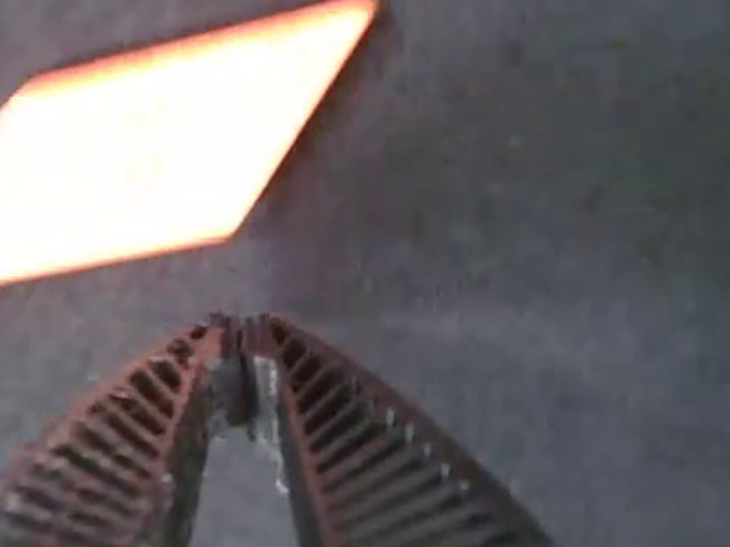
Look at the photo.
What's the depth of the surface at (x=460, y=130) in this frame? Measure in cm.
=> Roughly 11.0 centimetres.
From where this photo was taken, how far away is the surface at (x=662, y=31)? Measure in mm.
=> Roughly 103 millimetres.
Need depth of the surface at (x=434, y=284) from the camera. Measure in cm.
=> Roughly 12.4 centimetres.
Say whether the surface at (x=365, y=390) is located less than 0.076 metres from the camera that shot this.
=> No.
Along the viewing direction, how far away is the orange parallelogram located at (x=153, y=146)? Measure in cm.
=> Roughly 11.3 centimetres.
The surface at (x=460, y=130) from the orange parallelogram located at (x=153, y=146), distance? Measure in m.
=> Roughly 0.043 metres.
